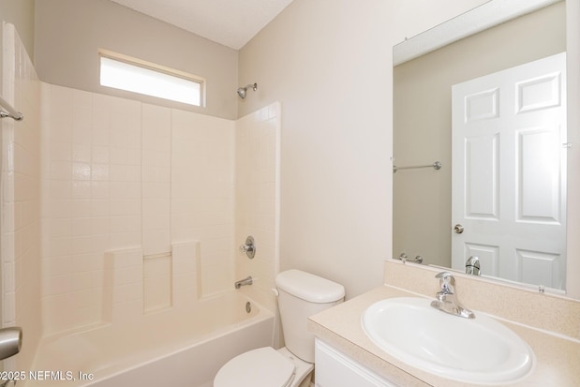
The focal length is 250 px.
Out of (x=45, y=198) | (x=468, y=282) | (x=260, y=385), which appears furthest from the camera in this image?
(x=45, y=198)

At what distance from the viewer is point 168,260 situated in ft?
6.77

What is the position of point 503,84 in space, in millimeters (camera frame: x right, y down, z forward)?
(788, -401, 914)

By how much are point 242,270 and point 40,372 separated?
4.36 feet

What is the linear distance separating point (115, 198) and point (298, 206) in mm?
1358

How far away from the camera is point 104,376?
1.22 meters

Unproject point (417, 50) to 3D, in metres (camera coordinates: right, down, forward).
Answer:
(0.59, -0.66, 1.14)

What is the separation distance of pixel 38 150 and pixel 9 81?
604mm

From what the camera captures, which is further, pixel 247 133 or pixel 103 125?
pixel 247 133

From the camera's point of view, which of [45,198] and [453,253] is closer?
[453,253]

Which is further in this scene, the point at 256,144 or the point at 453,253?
the point at 256,144

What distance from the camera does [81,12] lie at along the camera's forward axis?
175cm

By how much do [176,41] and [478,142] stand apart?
2344mm

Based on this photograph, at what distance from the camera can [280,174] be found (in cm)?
188

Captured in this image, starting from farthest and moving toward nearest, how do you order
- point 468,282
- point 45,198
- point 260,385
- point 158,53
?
point 158,53, point 45,198, point 260,385, point 468,282

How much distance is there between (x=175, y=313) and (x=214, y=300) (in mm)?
319

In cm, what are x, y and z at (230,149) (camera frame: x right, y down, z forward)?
(-58, -43, 242)

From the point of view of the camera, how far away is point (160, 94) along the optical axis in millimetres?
2145

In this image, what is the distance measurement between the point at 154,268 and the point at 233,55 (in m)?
2.08

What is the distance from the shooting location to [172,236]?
2079mm

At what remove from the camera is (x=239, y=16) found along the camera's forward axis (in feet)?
6.44

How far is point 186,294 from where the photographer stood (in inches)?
83.0

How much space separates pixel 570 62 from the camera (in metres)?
0.78
